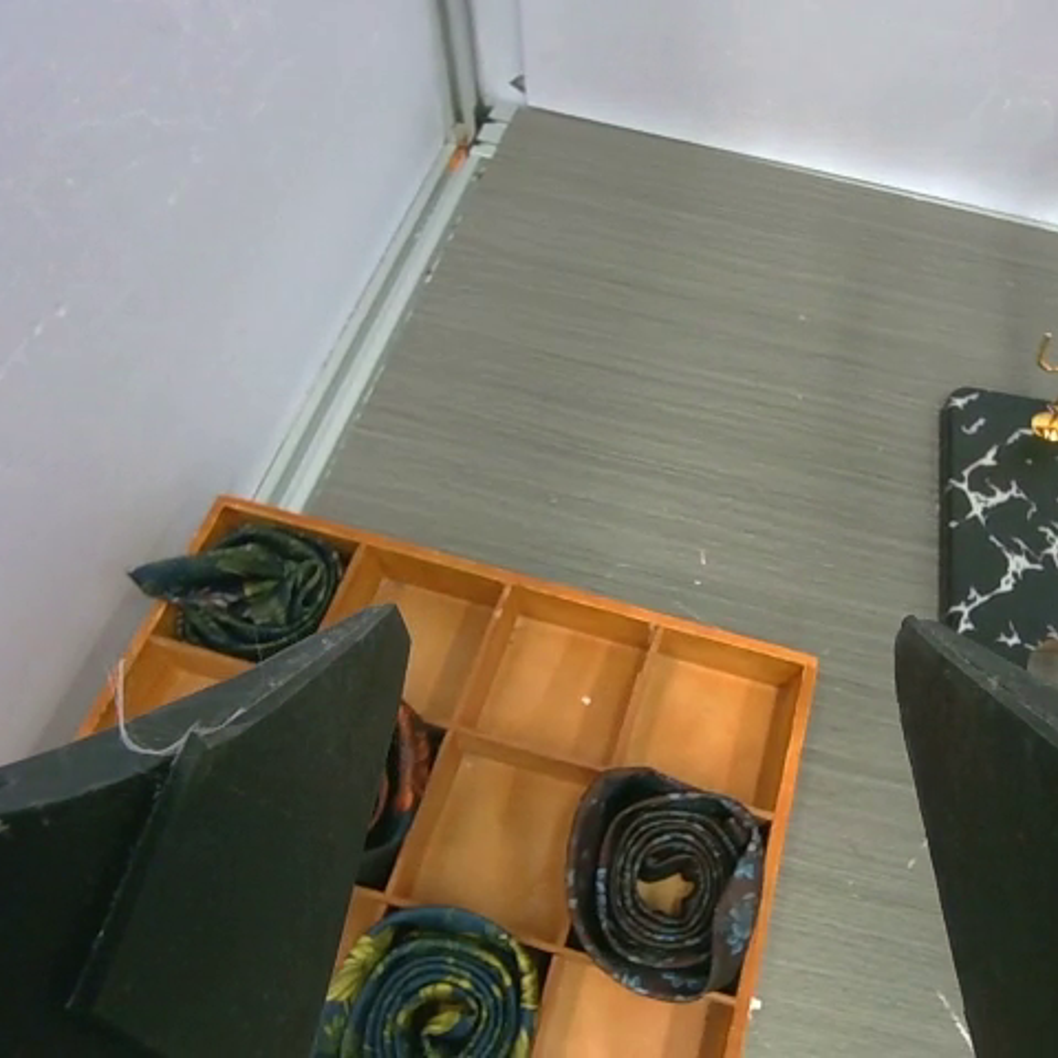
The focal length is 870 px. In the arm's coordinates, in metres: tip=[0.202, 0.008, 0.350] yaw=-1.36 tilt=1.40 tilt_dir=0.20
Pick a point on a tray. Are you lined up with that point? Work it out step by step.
Tray: pixel (545, 684)
Where the gripper would land if lowered vertically: (613, 875)
Error right in the picture ≈ -0.042 m
Error up in the picture ≈ 0.107 m
Picture right, in the arm's axes = (cos(yaw), sin(yaw)) = (cos(-1.36), sin(-1.36)) = (0.209, -0.978)
Picture up, in the arm's axes = (-sin(yaw), cos(yaw)) = (0.978, 0.209)
Move = error right * picture right + error up * picture up = -0.042 * (0.209, -0.978) + 0.107 * (0.978, 0.209) = (0.096, 0.063) m
Goal = tip + move = (0.202, 0.008) + (0.096, 0.063) = (0.298, 0.071) m
Length of the move = sqrt(0.096^2 + 0.063^2) = 0.115 m
Lined up (within 0.02 m)? 0.115 >= 0.02, so no
